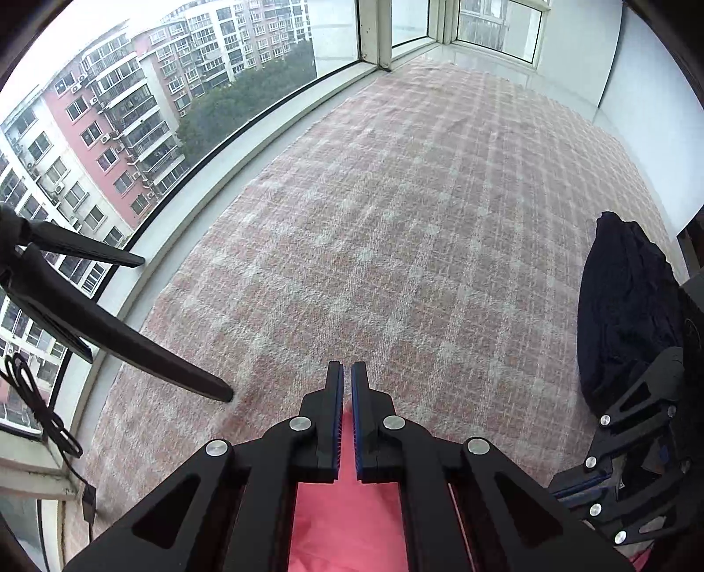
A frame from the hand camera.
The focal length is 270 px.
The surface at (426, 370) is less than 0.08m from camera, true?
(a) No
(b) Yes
a
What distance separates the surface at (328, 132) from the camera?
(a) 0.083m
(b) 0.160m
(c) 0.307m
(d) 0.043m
c
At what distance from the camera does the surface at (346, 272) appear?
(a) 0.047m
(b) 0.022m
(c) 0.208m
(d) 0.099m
c
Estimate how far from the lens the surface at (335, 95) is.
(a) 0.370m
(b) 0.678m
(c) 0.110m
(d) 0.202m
a
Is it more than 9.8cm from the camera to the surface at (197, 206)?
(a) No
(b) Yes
b
